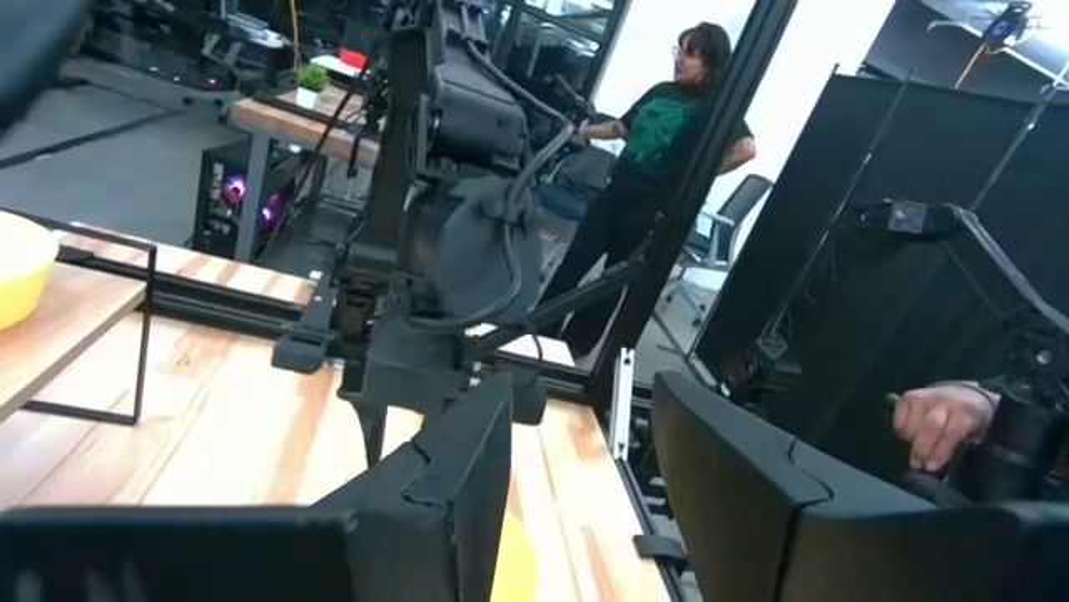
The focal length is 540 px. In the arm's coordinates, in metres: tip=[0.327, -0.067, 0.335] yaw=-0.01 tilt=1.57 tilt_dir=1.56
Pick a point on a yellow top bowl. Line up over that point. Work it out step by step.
Yellow top bowl: at (27, 241)
Going straight down, the gripper lands: below the image
Offset right in the image ≈ -0.325 m
Offset up in the image ≈ 0.250 m
Image right, in the arm's axes = (cos(yaw), sin(yaw)) = (cos(-0.01), sin(-0.01)) = (1.000, -0.010)
Image up, in the arm's axes = (-sin(yaw), cos(yaw)) = (0.010, 1.000)
Move = offset right × image right + offset up × image up = -0.325 × (1.000, -0.010) + 0.250 × (0.010, 1.000) = (-0.323, 0.253) m
Target = tip + move = (0.327, -0.067) + (-0.323, 0.253) = (0.004, 0.186) m
Length of the move = √((-0.323)² + 0.253²) = 0.410 m
Lined up to begin with (within 0.02 m)? 0.410 ≥ 0.02, so no
